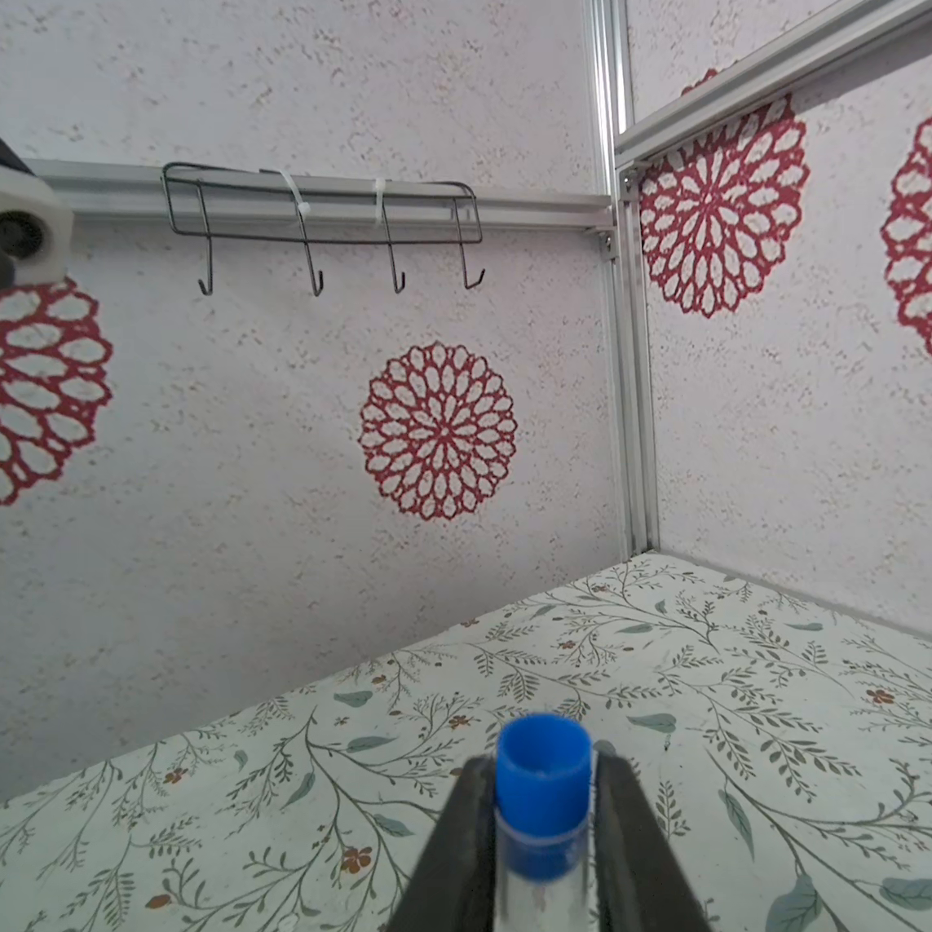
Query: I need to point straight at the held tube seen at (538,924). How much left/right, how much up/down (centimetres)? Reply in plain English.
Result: 0.1 centimeters to the left and 0.8 centimeters down, roughly.
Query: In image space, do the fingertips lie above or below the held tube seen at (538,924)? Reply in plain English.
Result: The fingertips appear above the held tube seen at (538,924) in the photo.
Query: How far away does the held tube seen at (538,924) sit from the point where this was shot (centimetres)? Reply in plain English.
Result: Approximately 8.4 centimeters.
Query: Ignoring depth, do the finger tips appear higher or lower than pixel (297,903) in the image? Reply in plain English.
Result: In the image, the finger tips appear higher than pixel (297,903).
